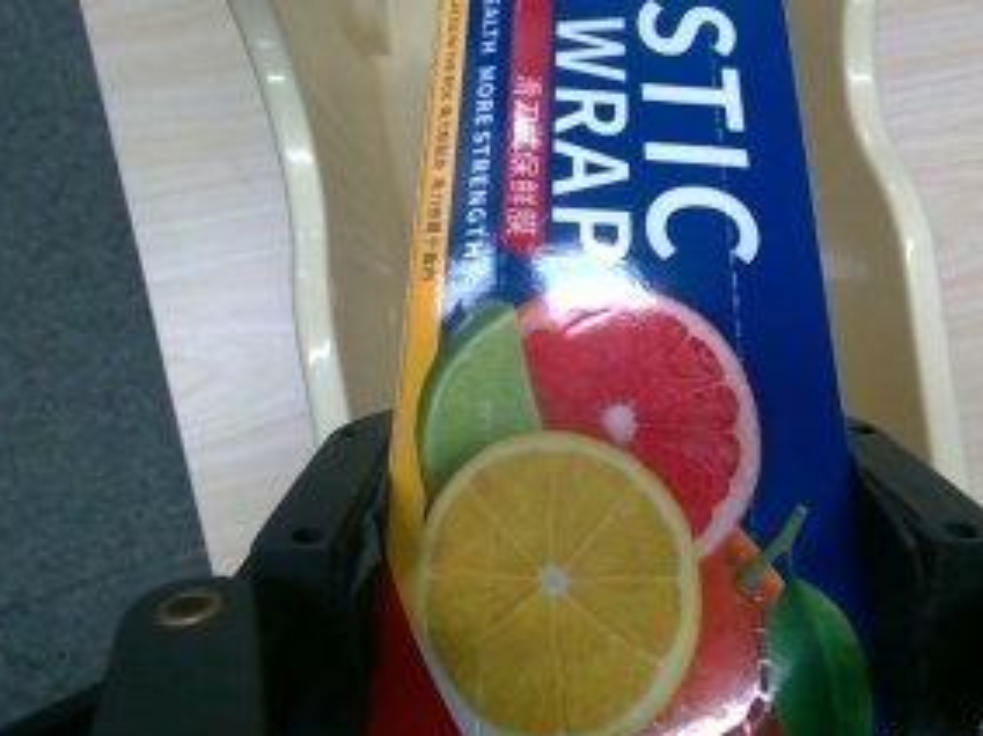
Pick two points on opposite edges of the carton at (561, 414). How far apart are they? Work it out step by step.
Physical size: about 5.3 cm
Edge pixels: (397, 414), (842, 414)
Apparent size = 842 - 397 = 445 px
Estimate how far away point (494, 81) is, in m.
0.11
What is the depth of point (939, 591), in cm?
7.2
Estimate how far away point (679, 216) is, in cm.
9.7
